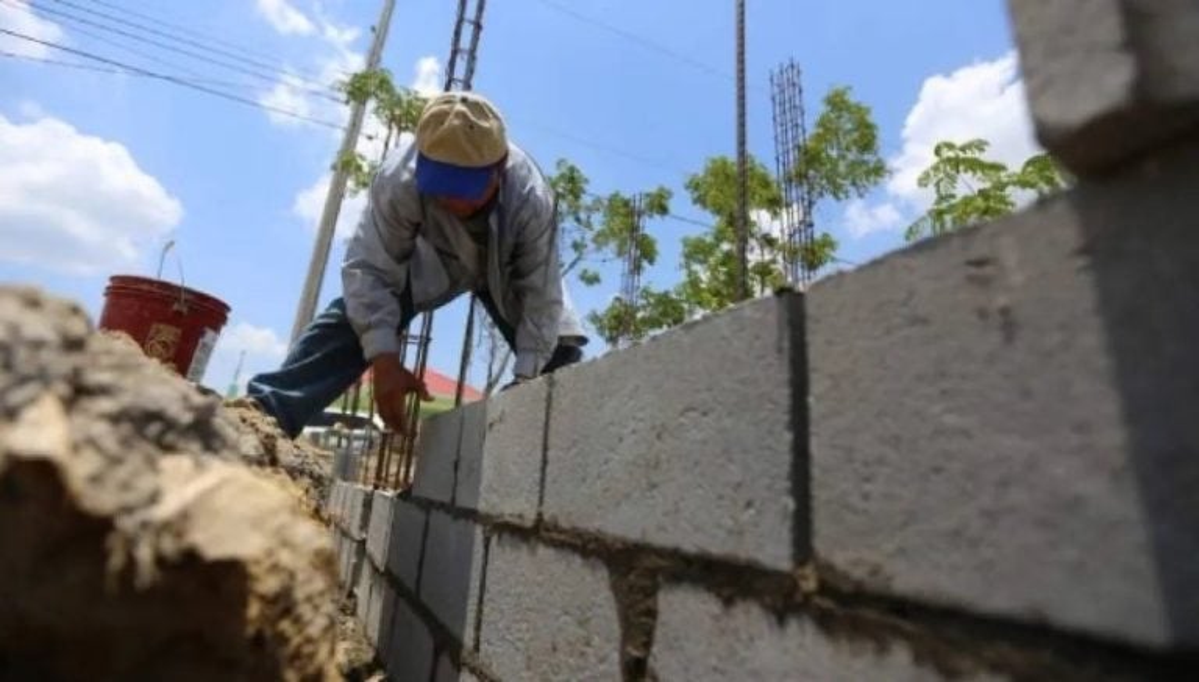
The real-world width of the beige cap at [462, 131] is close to 17 cm.
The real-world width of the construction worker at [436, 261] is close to 51 cm.
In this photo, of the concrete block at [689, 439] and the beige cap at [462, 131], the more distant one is the beige cap.
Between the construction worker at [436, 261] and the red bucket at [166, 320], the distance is 62 cm.
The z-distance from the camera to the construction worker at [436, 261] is 222 cm.
